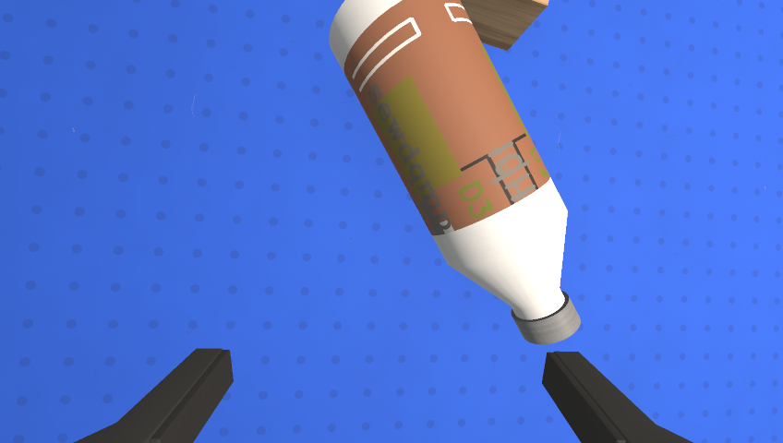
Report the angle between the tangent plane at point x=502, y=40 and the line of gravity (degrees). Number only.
0
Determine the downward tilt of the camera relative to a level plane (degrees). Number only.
82
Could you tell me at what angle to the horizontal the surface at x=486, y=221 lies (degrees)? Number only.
29
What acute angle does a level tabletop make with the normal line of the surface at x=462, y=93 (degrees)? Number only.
87
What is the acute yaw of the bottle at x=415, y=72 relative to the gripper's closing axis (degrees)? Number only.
60
